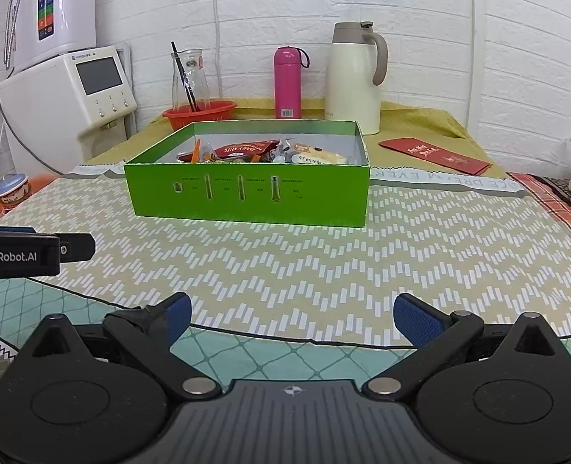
The camera depth at the spot at pixel (74, 60) is 58.0 cm.
The direct distance between the spot at pixel (409, 437) and the spot at pixel (74, 60) works out to 90.1 cm.
Looking at the spot at pixel (101, 174) and the spot at pixel (501, 127), the camera sits closer to the spot at pixel (101, 174).
In camera coordinates, the spot at pixel (409, 437) has a depth of 4.2 cm.
The spot at pixel (299, 363) appears at a camera distance of 19.1 cm.
In the real scene, the spot at pixel (504, 241) and the spot at pixel (299, 363) are separated by 26.2 cm, point to point.
Of the spot at pixel (330, 315) and the spot at pixel (504, 241), the one sitting further away is the spot at pixel (504, 241).
